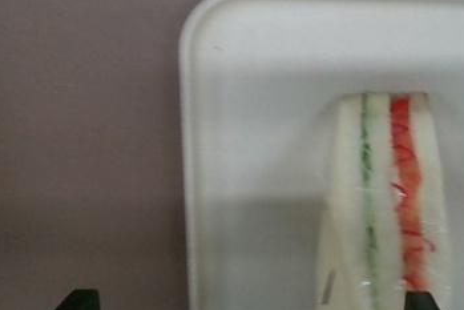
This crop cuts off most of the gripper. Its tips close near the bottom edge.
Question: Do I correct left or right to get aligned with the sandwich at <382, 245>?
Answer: right

